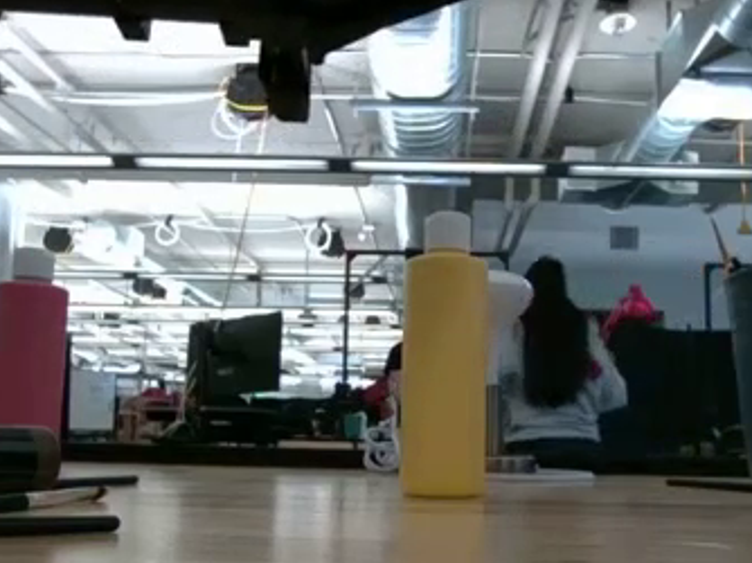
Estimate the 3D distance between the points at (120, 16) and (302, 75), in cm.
10.2
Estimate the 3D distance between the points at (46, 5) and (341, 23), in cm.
11.4
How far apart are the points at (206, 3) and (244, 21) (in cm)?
1.6
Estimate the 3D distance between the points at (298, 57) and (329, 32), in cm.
6.7
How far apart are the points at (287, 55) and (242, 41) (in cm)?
5.4
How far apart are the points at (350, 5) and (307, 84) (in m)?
0.08
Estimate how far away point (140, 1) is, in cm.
27.9
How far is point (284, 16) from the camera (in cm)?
29.9
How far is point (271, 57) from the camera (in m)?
0.34
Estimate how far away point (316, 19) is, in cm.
29.5
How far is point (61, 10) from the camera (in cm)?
28.8
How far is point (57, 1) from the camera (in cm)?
28.1
